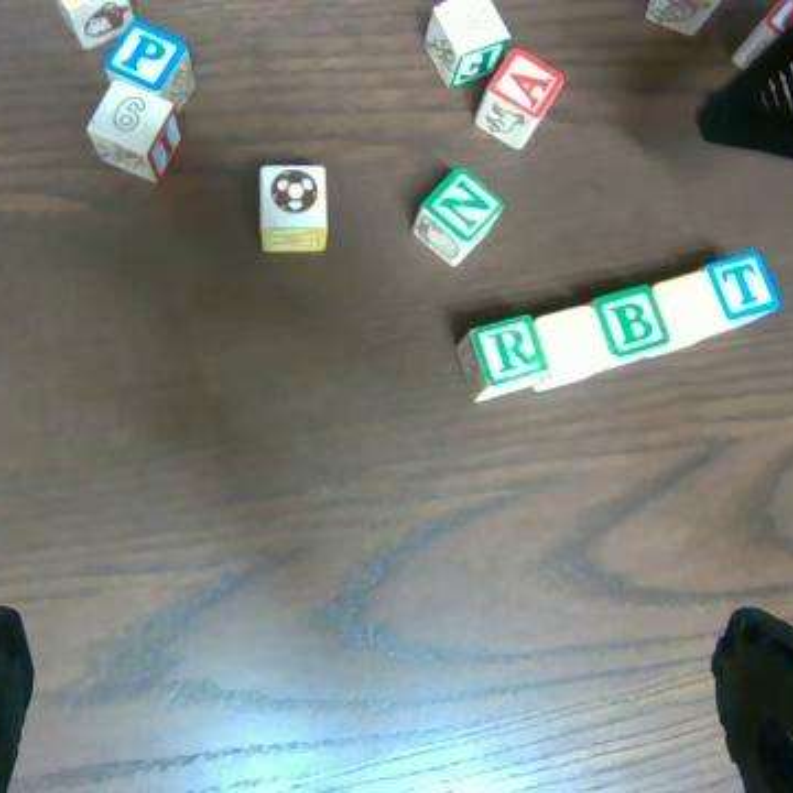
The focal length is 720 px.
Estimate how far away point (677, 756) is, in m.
0.32
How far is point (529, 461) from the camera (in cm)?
34.3
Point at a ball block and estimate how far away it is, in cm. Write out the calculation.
Pixel: (133, 128)
Edge pixels: (117, 166), (153, 95)
Size in pixels = √((153 − 117)² + (166 − 95)²) = 80 px
Physical size ≈ 3.6 cm
Depth = focal length × physical size ÷ size in pixels = 720 × 3.6 ÷ 80 = 32.4 cm
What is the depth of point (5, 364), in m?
0.33
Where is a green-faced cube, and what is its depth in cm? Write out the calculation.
Pixel: (501, 349)
Edge pixels: (493, 325), (511, 391)
Size in pixels = √((511 − 493)² + (391 − 325)²) = 68 px
Physical size ≈ 3.1 cm
Depth = focal length × physical size ÷ size in pixels = 720 × 3.1 ÷ 68 = 32.8 cm
